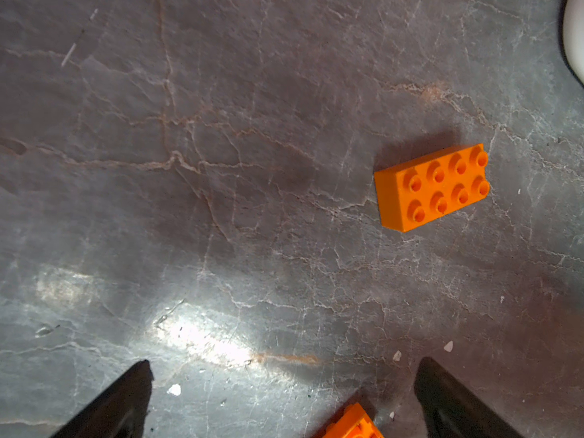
Operator: What three-part shift, in the hand's frame, reaches the orange plastic lego brick at (436, 184)? [centimeters] Answer in JSON. Positive means right and down and forward.
Robot: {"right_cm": 8.4, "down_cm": -3.9, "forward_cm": 7.6}
